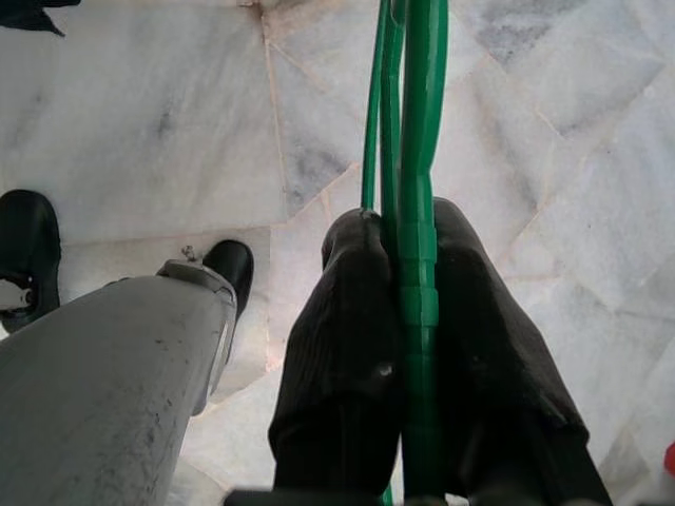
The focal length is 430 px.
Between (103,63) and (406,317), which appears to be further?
(103,63)

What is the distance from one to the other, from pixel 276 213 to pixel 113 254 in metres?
0.234

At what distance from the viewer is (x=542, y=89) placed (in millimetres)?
704

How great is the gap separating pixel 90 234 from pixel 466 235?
627mm

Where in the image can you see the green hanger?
(416, 158)

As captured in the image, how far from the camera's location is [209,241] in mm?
612

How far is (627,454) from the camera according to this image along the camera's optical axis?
2.638 feet

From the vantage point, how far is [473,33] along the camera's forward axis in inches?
26.38

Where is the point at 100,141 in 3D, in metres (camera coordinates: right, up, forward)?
(-0.324, 0.144, 0.578)

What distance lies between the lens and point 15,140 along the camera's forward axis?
0.558 metres

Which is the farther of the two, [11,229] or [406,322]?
[11,229]

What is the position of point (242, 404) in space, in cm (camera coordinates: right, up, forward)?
(-14.5, -23.7, 64.0)

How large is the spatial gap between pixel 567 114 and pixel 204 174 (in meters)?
0.603

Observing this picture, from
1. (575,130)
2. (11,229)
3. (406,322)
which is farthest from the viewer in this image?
(575,130)

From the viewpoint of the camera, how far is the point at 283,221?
2.060 ft

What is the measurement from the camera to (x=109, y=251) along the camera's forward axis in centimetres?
59.0

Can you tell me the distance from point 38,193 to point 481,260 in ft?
2.237

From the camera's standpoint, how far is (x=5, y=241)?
0.533 metres
